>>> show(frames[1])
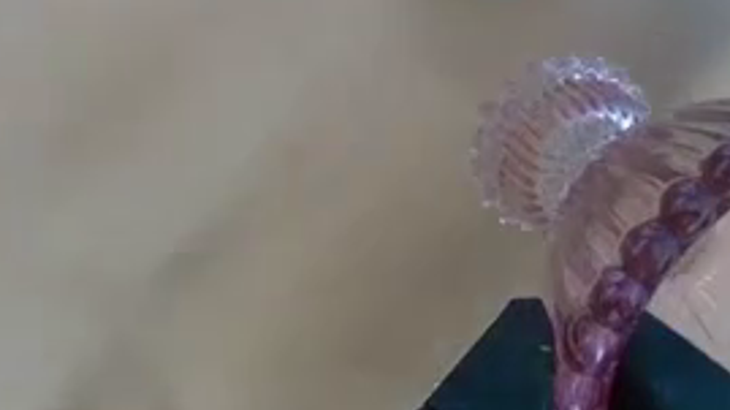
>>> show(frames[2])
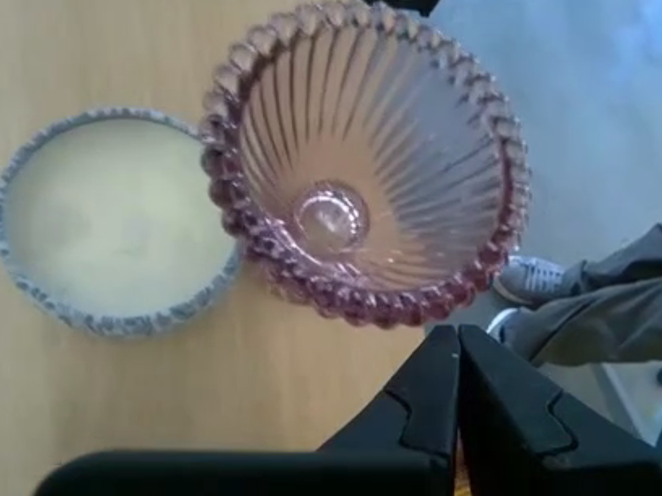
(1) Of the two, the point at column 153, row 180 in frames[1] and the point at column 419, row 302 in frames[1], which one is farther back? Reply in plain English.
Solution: I think the point at column 419, row 302 in frames[1].
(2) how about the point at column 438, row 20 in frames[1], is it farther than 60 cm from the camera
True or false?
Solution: False
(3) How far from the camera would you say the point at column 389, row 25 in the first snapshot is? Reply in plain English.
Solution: I'd say 36.5 cm.
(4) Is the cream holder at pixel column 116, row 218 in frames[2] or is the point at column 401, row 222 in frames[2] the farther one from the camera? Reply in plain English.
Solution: Farther: the cream holder at pixel column 116, row 218 in frames[2]
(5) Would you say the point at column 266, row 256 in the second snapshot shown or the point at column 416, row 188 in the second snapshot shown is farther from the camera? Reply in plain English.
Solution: The farther one is the point at column 416, row 188 in the second snapshot shown.
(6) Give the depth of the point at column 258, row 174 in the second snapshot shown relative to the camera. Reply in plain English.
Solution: 12.2 cm.
